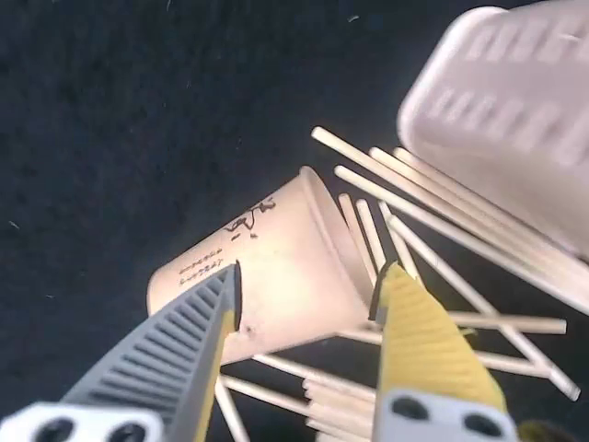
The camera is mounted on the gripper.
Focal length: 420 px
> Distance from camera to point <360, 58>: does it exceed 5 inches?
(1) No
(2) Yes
2
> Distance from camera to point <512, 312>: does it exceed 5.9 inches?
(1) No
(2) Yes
2
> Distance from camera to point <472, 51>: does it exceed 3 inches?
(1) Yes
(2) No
1
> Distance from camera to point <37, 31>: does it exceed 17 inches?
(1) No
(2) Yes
1
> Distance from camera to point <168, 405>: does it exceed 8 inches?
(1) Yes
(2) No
2
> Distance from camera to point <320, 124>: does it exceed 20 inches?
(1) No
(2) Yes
1
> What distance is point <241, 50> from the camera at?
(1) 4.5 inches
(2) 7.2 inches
2
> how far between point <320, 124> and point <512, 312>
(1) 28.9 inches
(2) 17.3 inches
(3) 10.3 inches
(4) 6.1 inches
4
